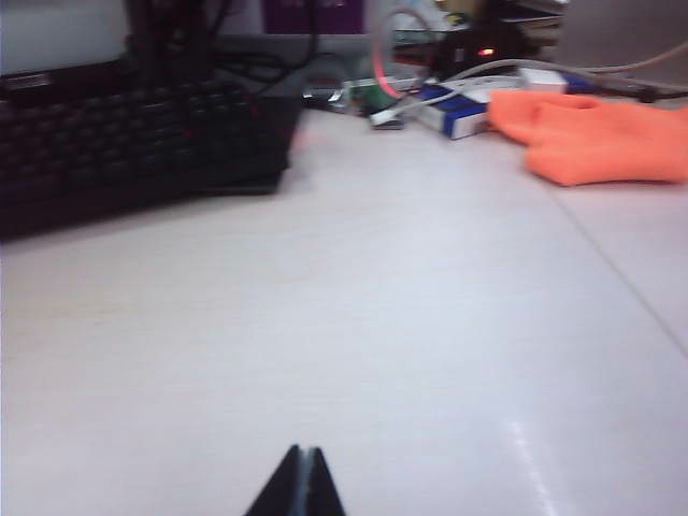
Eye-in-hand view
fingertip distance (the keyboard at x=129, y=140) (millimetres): 366
